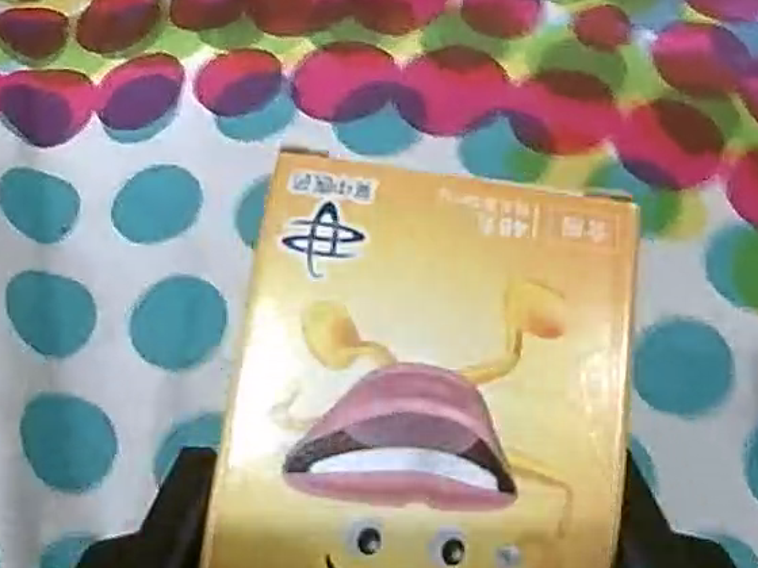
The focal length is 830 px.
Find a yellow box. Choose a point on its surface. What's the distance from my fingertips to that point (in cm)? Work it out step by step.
Where the fingertips would meet: pixel (400, 455), depth ≈ 13.1 cm
Yellow box: pixel (412, 525), depth ≈ 9.6 cm
Ahead = object depth − fingertip depth = 9.6 − 13.1 = -3.5 cm
Right of the fingertips ≈ 0.2 cm
Down from the fingertips ≈ 0.0 cm
Total distance = √(ahead² + right² + down²) = √((-3.5)² + 0.2² + 0.0²) = 3.5 cm
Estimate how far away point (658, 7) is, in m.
0.240
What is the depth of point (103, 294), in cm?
20.3
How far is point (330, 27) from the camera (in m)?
0.245
